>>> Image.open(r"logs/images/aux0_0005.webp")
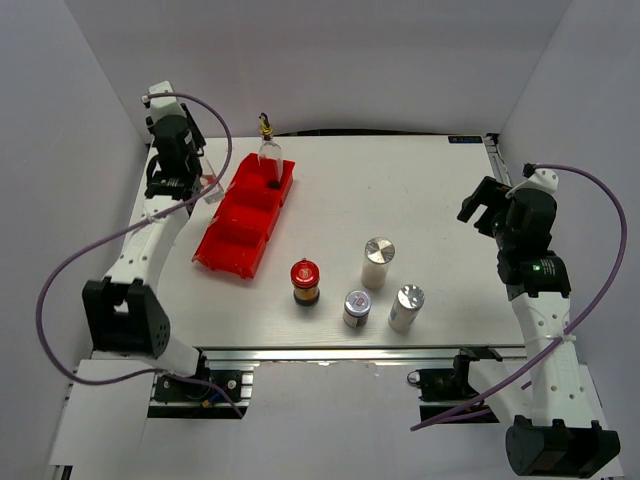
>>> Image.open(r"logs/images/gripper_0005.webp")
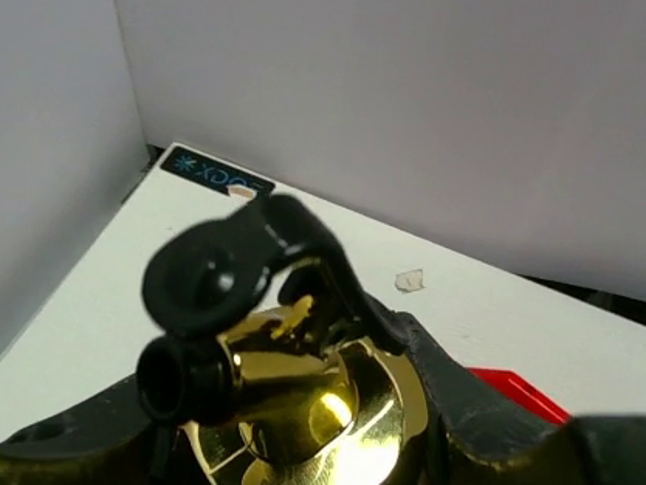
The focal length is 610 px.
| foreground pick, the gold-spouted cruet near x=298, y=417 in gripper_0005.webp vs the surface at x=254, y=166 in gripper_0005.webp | the gold-spouted cruet near x=298, y=417 in gripper_0005.webp |
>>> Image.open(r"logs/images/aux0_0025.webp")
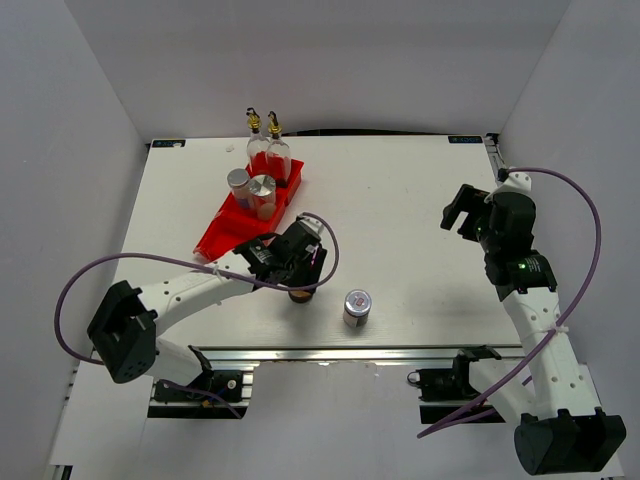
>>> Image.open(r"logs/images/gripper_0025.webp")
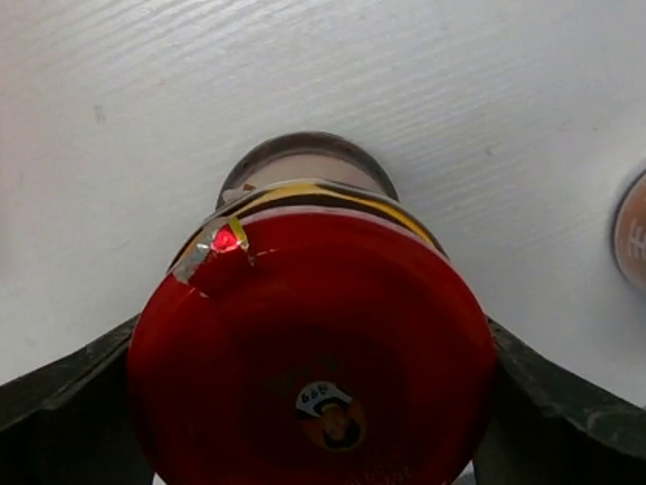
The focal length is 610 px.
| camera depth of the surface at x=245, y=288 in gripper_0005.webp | 7.5 centimetres |
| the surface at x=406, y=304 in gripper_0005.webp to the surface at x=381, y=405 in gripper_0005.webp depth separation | 43.9 centimetres |
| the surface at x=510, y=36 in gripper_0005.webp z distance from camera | 41.7 centimetres |
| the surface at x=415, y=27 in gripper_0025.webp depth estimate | 21.3 centimetres |
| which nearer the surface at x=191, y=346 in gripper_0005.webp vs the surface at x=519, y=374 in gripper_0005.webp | the surface at x=191, y=346 in gripper_0005.webp |
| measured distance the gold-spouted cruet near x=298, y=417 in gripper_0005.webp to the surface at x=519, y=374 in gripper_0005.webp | 45.7 centimetres |
